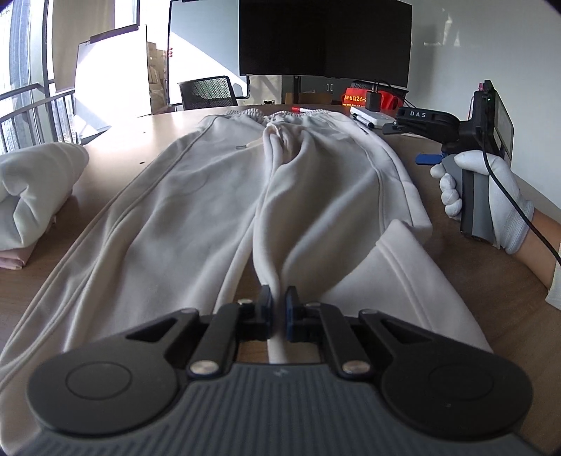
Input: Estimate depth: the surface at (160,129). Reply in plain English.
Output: Roughly 0.66 metres.
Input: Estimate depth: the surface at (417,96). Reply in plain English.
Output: Roughly 2.15 metres.
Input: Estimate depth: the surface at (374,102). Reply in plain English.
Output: Roughly 0.74 metres.
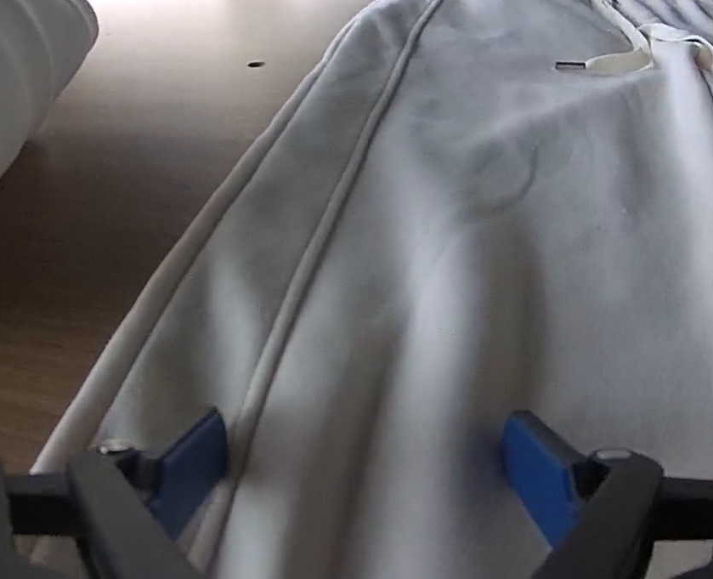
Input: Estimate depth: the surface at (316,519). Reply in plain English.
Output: Roughly 0.14 metres.
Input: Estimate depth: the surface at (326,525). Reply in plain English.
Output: Roughly 0.14 metres.
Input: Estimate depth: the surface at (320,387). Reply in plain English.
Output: Roughly 0.17 metres.
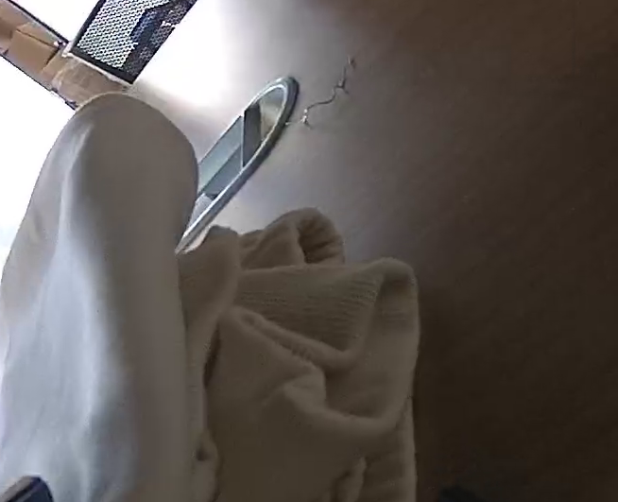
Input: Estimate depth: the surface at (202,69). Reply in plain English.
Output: Roughly 0.68 metres.
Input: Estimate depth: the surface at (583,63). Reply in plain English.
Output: Roughly 0.21 metres.
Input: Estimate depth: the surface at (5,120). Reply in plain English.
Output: Roughly 1.95 metres.
